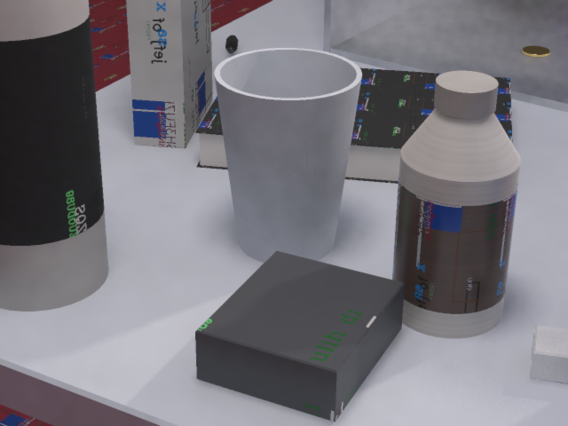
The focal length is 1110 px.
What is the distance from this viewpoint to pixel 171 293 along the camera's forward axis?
0.606 m

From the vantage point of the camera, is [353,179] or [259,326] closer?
[259,326]

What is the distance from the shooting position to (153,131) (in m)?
0.771

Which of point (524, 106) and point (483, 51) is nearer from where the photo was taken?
point (524, 106)

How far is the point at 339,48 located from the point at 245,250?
0.347 meters

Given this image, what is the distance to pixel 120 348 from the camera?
1.836 ft

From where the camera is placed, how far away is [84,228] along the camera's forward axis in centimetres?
58.4

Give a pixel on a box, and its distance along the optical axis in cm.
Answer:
(301, 334), 52.1 cm

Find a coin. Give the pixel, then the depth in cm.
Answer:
[536,51], 93.5 cm

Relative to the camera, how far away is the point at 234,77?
0.631 m

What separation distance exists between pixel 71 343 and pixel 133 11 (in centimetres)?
26.2

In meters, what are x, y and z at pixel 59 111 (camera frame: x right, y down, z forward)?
(-0.110, -0.050, 0.546)

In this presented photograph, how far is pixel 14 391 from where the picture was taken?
1.815ft

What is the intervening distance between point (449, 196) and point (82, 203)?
0.622 ft

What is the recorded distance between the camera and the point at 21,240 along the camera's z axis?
0.568 metres

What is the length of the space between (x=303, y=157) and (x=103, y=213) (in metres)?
0.114

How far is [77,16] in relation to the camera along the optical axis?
53.8 centimetres

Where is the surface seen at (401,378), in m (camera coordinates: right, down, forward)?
(0.057, 0.080, 0.539)

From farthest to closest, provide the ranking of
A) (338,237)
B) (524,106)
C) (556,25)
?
1. (556,25)
2. (524,106)
3. (338,237)
